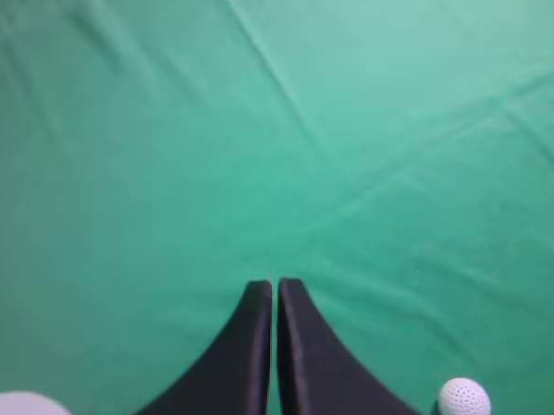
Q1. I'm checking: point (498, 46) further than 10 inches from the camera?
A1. yes

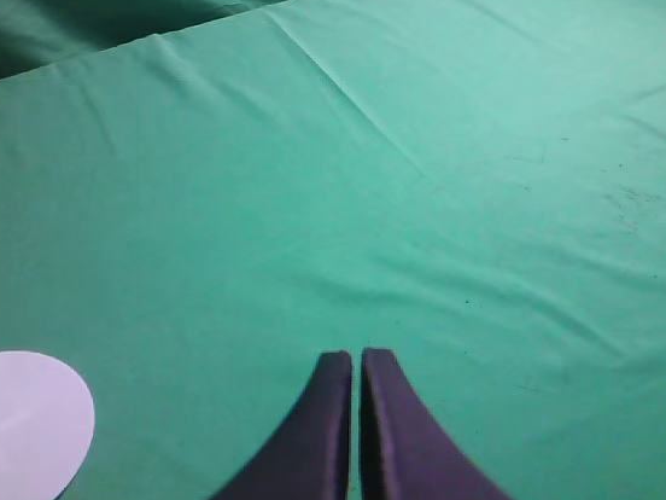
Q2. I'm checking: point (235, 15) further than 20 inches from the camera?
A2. yes

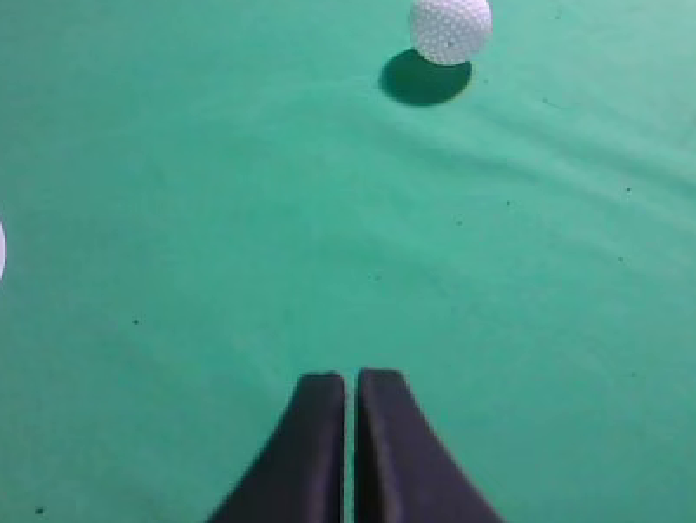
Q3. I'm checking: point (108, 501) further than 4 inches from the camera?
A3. yes

